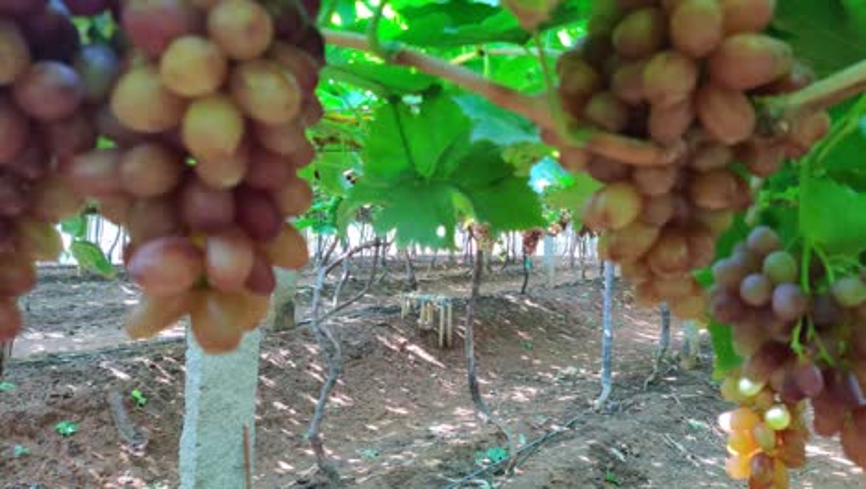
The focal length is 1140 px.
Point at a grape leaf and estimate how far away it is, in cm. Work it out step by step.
Pixel: (408, 210)
Edge pixels: (345, 200), (456, 219)
Apparent size = sqrt((456 - 345)^2 + (219 - 200)^2) = 113 px
Physical size: about 7.8 cm
Depth = focal length * physical size / apparent size = 1140 * 7.8 / 113 = 78.7 cm
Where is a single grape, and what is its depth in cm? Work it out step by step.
Pixel: (167, 265)
Edge pixels: (128, 269), (202, 262)
Apparent size = sqrt((202 - 128)^2 + (269 - 262)^2) = 74 px
Physical size: about 3.0 cm
Depth = focal length * physical size / apparent size = 1140 * 3.0 / 74 = 46.2 cm
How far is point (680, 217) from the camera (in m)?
0.543
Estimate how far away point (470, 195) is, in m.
0.815
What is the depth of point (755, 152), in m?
0.525
